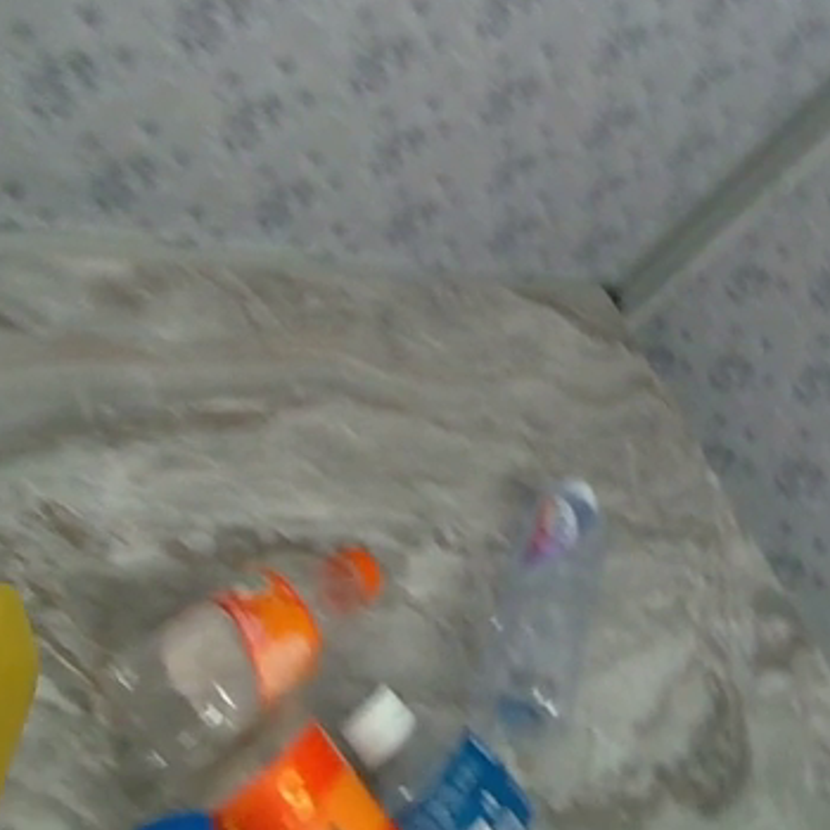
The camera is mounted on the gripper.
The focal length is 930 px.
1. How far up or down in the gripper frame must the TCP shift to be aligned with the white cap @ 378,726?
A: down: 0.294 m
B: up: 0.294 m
A
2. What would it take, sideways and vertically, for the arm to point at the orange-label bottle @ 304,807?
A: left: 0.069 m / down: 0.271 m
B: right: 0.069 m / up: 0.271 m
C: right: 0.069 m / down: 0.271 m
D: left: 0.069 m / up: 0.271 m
A
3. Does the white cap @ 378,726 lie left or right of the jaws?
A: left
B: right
A
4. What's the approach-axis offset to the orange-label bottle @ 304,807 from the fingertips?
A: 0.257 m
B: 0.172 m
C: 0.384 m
B
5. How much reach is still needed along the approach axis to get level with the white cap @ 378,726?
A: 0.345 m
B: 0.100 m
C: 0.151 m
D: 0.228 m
D
